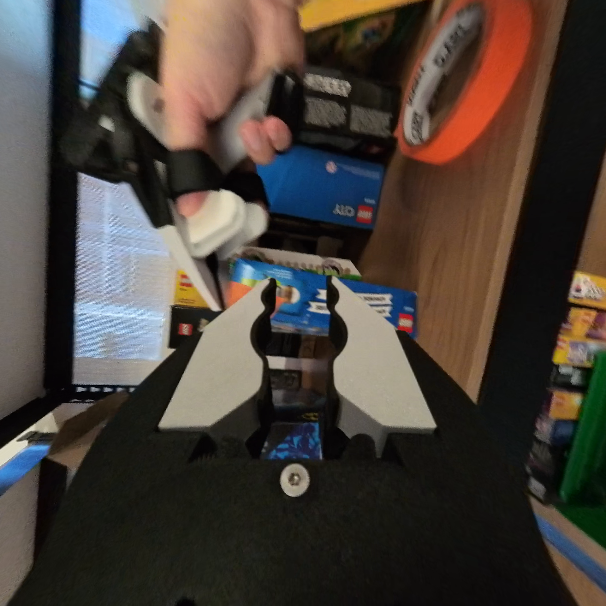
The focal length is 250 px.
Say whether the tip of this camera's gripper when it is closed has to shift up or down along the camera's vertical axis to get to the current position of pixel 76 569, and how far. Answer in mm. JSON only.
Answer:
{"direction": "down", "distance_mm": 56}

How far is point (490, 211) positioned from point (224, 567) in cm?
20.7

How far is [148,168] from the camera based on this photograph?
0.154 metres

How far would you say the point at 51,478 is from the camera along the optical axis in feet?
2.122

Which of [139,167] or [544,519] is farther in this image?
[544,519]

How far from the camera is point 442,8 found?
223 millimetres

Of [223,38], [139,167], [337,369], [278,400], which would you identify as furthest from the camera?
[278,400]

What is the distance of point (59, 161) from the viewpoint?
57.5 cm

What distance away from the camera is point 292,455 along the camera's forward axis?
0.276m

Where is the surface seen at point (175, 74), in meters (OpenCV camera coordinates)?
(-0.063, -0.114, 0.126)

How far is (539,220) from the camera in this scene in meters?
0.155

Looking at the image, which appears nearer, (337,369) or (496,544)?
(496,544)

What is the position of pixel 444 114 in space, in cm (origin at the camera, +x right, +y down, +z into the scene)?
(12.0, -16.0, 21.5)

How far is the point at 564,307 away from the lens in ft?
0.554

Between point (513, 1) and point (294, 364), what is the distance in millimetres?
571

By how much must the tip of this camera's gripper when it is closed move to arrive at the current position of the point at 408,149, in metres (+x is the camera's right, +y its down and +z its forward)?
(0.090, -0.116, 0.063)

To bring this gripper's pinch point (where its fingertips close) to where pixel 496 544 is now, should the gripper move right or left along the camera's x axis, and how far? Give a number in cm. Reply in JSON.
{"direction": "right", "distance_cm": 3.3}

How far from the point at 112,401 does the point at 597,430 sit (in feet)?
2.497

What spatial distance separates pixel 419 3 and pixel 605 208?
566 mm

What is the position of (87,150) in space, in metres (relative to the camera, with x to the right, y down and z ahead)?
(-0.164, -0.116, 0.193)

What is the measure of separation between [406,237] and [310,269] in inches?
4.69

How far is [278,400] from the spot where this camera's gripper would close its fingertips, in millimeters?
260

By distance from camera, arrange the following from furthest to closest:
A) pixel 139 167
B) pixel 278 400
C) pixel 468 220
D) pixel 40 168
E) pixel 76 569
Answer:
pixel 40 168, pixel 278 400, pixel 468 220, pixel 139 167, pixel 76 569

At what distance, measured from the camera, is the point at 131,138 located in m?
0.145

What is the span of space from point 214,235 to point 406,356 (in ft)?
0.451

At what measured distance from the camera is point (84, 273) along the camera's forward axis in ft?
2.084

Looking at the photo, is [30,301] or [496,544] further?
[30,301]
